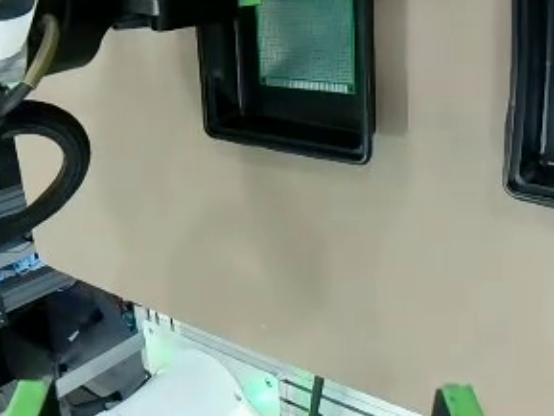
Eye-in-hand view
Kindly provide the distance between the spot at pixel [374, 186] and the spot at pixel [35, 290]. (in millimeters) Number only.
1617
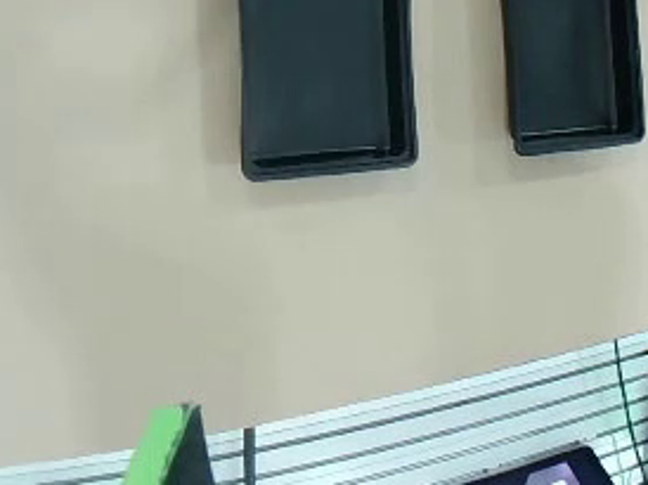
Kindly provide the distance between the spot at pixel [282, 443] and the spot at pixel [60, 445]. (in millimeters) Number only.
270
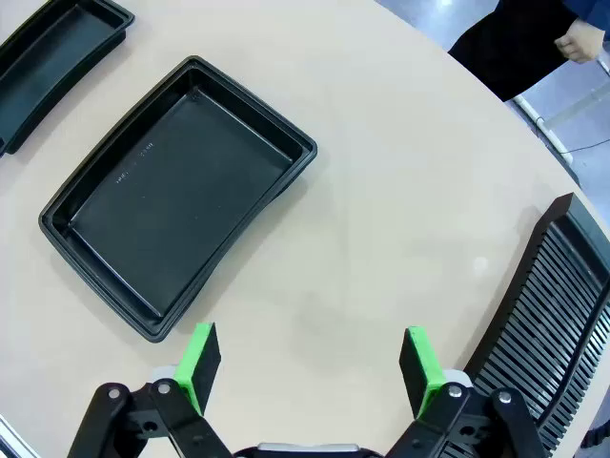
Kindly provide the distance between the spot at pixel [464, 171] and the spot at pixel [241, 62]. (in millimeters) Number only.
236
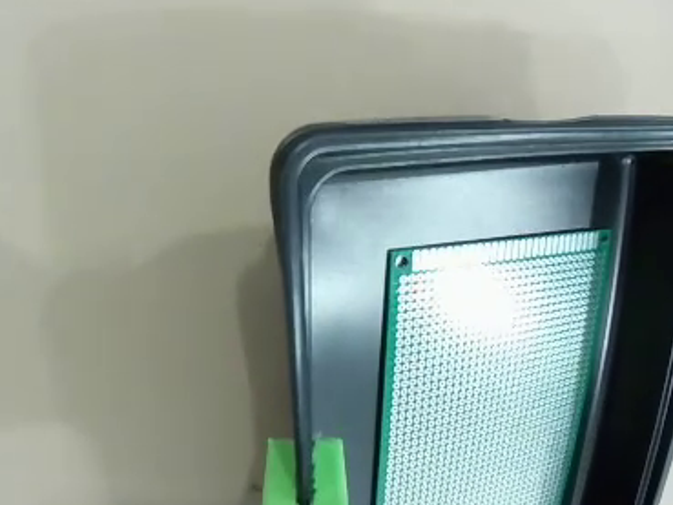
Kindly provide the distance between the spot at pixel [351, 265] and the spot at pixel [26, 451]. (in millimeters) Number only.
99
